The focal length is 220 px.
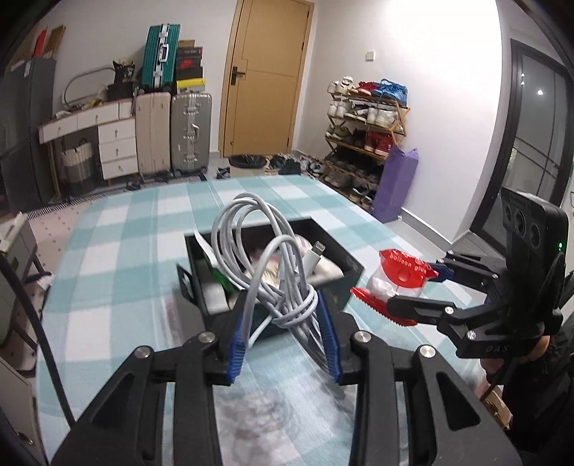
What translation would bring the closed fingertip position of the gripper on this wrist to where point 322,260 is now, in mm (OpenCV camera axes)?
(42, -10, 116)

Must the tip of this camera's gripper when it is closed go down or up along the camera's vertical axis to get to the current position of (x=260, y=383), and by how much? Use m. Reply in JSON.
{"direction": "down", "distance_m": 0.103}

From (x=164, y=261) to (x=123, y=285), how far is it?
75mm

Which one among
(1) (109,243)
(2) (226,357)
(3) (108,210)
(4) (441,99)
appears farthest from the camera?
(4) (441,99)

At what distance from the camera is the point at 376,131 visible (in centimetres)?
134.6

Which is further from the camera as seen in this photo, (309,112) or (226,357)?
(309,112)

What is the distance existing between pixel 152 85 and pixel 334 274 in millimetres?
1866

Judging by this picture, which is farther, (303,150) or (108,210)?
(303,150)

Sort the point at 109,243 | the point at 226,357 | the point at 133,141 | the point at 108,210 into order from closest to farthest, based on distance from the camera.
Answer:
the point at 226,357, the point at 109,243, the point at 108,210, the point at 133,141

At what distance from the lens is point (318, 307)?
0.353ft

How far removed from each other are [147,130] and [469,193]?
234.0 cm

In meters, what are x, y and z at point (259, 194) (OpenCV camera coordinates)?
(-0.063, -0.109, 0.531)

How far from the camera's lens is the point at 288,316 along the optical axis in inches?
4.17

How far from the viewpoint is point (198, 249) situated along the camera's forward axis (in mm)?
248

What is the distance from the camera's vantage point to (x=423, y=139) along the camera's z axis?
1.216 metres

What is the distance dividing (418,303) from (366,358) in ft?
0.310

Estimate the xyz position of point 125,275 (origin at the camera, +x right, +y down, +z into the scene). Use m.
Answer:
(-0.228, 0.053, 0.251)

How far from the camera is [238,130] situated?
2.146 m

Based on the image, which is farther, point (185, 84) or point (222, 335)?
point (185, 84)

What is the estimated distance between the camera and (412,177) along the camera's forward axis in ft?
4.438

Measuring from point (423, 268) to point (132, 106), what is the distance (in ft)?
6.398

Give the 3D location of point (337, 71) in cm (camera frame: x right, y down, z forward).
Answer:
(51.7, -166.7, 168.6)

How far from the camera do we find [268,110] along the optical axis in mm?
2173

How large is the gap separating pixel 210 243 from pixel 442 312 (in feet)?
0.795

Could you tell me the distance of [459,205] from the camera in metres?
1.115

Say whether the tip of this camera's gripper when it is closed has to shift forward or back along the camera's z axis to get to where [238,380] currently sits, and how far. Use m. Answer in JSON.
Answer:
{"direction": "forward", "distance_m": 0.045}

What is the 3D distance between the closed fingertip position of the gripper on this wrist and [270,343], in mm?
117
